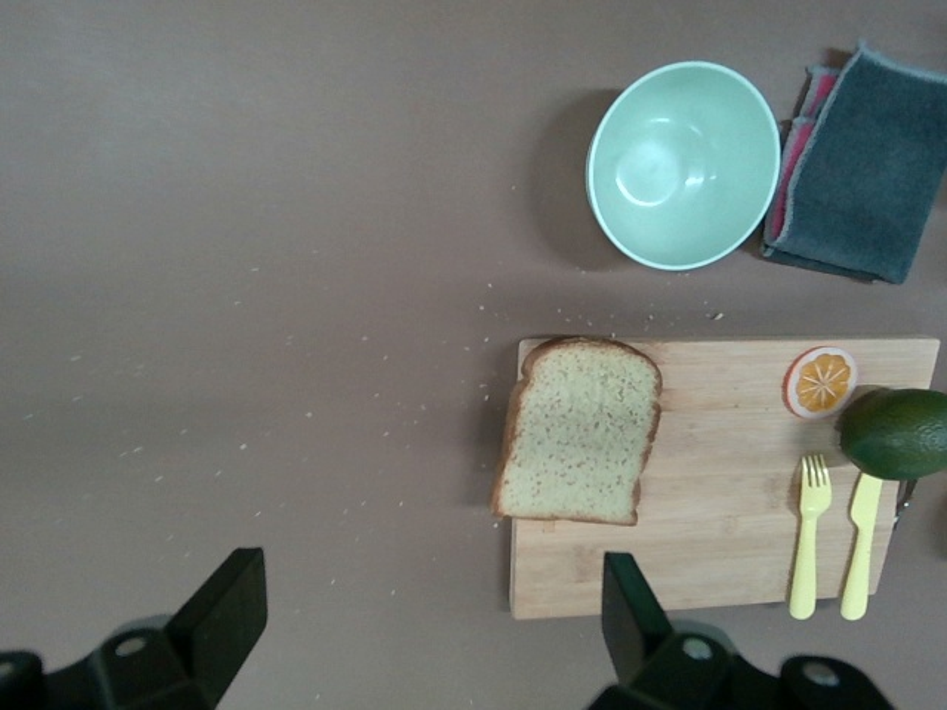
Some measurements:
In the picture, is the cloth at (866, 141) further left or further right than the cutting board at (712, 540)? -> Right
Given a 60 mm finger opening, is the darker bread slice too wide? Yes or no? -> Yes
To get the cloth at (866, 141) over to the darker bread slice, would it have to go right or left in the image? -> Left
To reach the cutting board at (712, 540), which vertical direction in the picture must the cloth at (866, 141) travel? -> Down
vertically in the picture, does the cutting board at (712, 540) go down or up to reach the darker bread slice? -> Up
